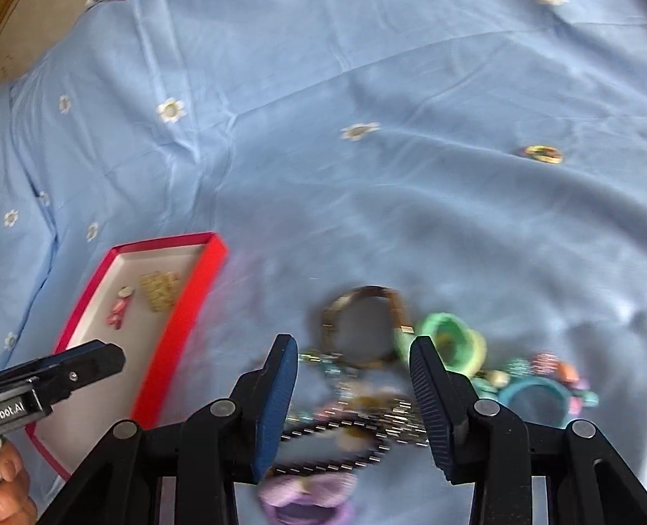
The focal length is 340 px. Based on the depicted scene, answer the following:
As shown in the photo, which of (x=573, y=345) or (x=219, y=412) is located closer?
(x=219, y=412)

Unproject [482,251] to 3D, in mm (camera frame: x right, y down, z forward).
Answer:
(103, -7, 204)

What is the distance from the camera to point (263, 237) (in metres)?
0.333

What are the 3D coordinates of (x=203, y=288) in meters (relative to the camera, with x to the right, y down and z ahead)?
(-0.115, 0.025, 0.310)

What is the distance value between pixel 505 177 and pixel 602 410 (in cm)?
18.2

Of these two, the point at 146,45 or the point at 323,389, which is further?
the point at 146,45

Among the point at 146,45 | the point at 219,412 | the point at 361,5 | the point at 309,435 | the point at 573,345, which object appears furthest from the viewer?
the point at 146,45

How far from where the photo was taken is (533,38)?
295 mm

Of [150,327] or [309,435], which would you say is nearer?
[309,435]

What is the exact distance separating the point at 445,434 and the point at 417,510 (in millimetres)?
96

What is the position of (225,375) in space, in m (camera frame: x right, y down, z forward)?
(-0.075, 0.085, 0.239)

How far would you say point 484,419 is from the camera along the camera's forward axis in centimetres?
6.8

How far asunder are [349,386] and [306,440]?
0.043m

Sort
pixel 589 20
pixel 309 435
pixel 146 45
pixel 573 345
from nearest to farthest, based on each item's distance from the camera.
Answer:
1. pixel 573 345
2. pixel 309 435
3. pixel 589 20
4. pixel 146 45

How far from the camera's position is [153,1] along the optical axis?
1.356 ft

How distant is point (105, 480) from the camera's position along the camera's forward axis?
5.2 cm

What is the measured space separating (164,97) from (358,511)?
597mm

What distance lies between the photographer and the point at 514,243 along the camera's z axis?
193 millimetres

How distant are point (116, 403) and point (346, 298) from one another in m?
0.247

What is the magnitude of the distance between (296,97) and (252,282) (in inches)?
11.43

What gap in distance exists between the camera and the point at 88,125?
1.746 ft

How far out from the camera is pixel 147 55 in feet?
1.486

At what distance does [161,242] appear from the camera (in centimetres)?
37.1
